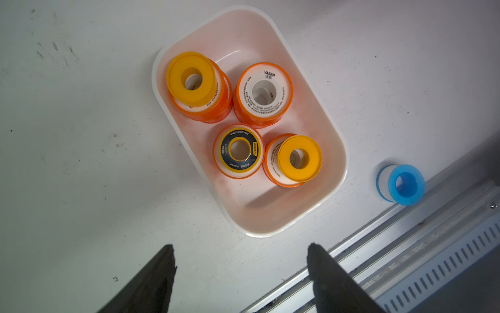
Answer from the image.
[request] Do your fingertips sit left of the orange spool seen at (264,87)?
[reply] yes
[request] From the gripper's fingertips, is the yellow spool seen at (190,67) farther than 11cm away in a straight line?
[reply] yes
